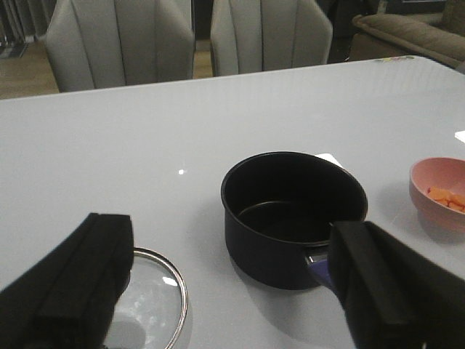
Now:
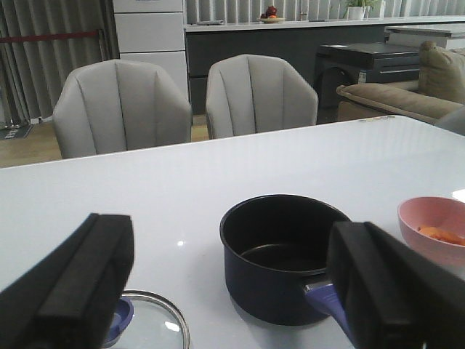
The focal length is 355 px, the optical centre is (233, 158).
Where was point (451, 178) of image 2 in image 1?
out of view
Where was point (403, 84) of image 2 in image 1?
[426, 17]
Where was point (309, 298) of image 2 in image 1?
[309, 270]
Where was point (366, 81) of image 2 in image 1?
[386, 11]
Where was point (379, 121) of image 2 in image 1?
[396, 62]
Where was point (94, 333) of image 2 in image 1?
on the gripper
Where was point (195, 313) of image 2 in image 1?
[193, 271]
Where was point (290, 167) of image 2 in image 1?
[298, 113]
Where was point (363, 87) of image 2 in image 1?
[382, 18]
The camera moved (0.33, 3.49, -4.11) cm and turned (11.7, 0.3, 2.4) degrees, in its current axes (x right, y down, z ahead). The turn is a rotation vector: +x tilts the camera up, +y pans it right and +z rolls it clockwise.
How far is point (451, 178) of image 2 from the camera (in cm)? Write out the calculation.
Match in image 1: out of view, so can't triangulate
Depth ≈ 76.1 cm
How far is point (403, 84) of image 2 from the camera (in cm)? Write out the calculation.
Match in image 1: (426, 17)
Lens distortion: small
Corrected for the turn = (426, 17) rotated by (-11.7, -0.3, -2.4) degrees = (408, 89)
Parallax in x = 408 - 403 = 5 px, too small to triangulate
Depth ≈ 205.8 cm
